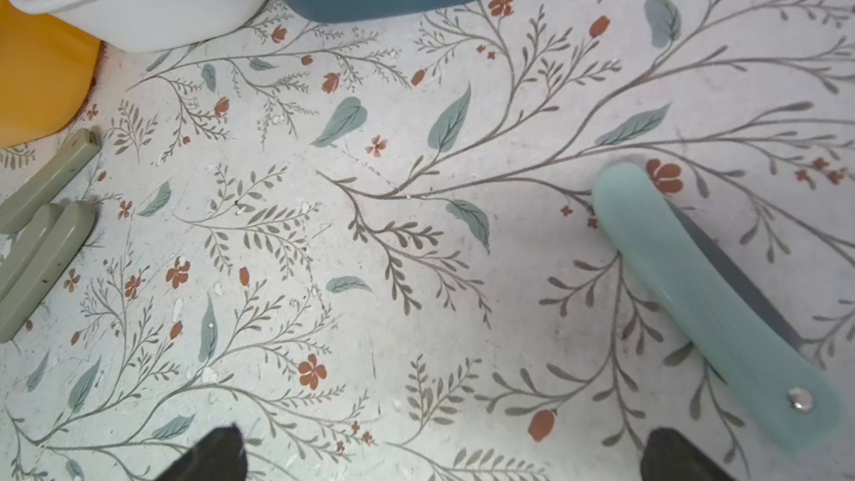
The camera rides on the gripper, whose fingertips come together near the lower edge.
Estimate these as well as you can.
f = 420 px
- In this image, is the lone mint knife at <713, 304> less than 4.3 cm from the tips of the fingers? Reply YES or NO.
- NO.
